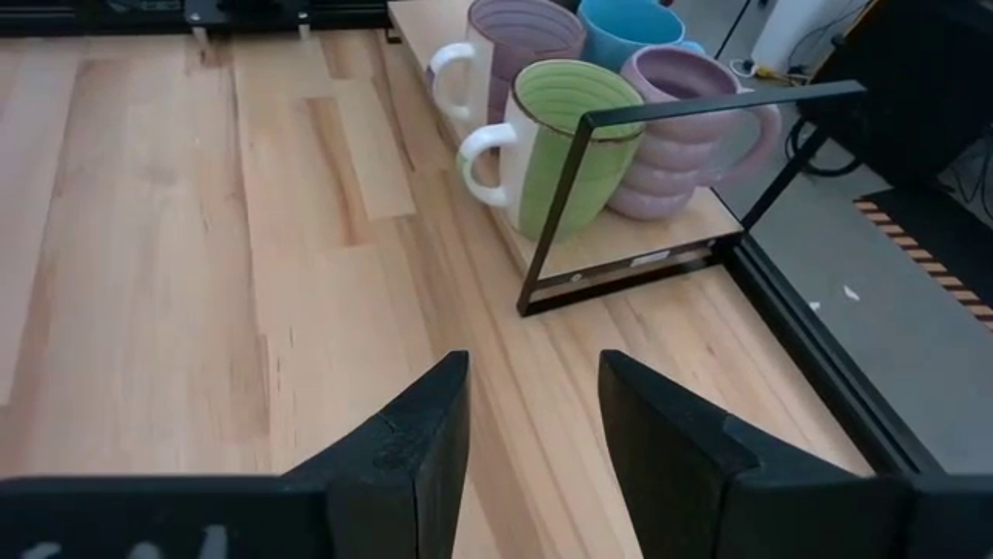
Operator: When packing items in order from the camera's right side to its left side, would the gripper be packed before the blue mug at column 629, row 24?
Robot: no
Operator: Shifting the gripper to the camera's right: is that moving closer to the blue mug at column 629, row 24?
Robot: yes
